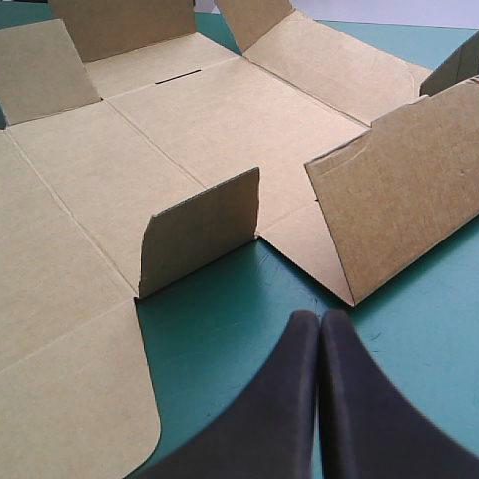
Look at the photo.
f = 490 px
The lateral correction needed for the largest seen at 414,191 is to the right.
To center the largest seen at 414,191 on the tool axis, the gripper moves 6.8 cm to the right and 3.0 cm down.
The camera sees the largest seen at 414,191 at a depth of 33.9 cm.
